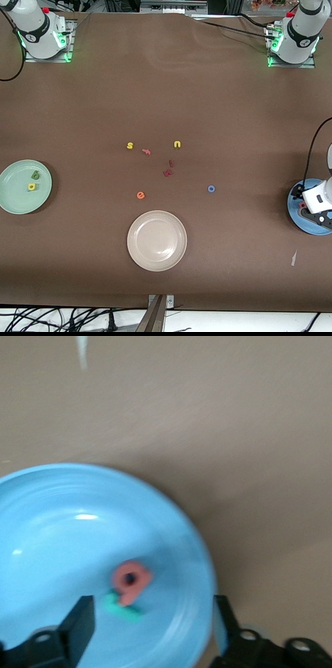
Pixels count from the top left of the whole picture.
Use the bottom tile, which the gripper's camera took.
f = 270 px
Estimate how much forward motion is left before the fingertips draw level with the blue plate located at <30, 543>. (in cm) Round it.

About 4 cm.

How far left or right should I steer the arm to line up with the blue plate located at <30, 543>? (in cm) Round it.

From here, 10 cm to the left.

